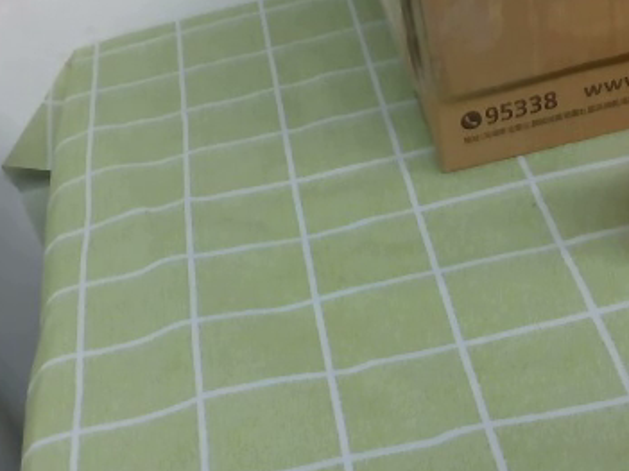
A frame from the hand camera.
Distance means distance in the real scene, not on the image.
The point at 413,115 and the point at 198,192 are 109 mm apart.
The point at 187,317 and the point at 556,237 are 152 mm apart.
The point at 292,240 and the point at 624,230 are 136 mm apart.
